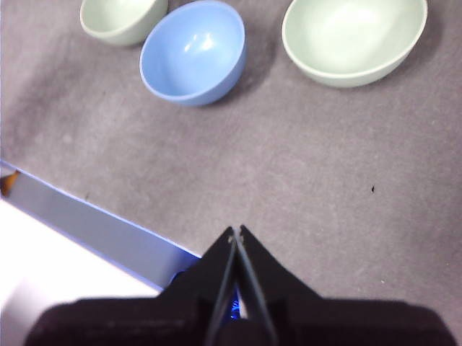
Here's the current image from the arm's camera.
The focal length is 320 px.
Say whether the arm needs to shift left or right to align with the blue bowl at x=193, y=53.
A) left
B) right
A)
What's the distance to the blue bowl from the camera position?
A) 11.4 centimetres
B) 44.4 centimetres
C) 5.7 centimetres
D) 22.4 centimetres
B)
